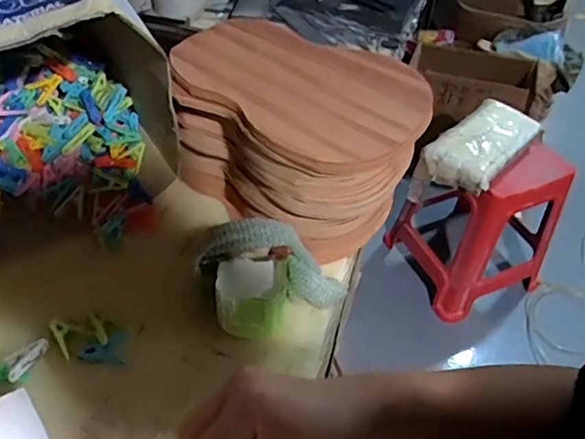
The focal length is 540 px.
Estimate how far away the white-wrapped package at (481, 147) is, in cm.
136.3
